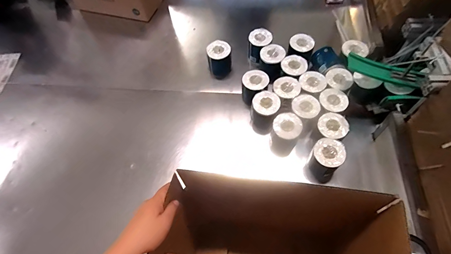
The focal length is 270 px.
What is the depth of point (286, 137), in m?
0.87
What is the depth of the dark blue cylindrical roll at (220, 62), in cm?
109.1
